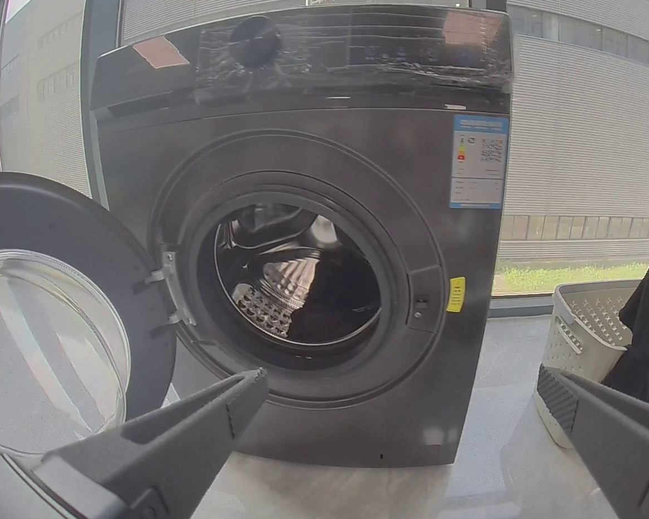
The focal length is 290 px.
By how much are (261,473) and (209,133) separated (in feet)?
2.321

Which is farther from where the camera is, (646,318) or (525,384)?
(525,384)

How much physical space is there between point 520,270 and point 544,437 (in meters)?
0.662

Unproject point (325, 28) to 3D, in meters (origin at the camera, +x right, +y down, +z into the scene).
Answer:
(-0.012, -0.252, 0.265)

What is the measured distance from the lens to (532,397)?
0.658 meters

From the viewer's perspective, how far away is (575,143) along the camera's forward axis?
28.67 inches

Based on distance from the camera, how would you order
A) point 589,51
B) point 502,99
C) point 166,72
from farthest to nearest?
point 589,51, point 166,72, point 502,99

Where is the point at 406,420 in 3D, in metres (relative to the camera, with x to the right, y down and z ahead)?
(0.137, 0.301, 0.489)

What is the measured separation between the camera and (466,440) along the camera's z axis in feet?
1.997

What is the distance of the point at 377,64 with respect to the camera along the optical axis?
0.263m

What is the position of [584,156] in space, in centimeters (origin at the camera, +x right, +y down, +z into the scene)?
(93.0, -36.5, 73.7)

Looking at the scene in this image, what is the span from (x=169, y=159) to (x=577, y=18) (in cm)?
123.6

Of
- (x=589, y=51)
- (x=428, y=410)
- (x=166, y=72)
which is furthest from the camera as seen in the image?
(x=589, y=51)

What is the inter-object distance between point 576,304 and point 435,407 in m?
0.470

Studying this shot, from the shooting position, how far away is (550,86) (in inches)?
26.39

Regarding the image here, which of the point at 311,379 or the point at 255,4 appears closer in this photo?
the point at 311,379

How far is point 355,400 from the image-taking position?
490 millimetres

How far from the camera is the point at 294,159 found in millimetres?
340

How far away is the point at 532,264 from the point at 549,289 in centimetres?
16.0

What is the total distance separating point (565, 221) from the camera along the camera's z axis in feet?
2.828

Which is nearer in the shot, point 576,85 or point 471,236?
point 471,236

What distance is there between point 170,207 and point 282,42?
0.272 m

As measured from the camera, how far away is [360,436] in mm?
531
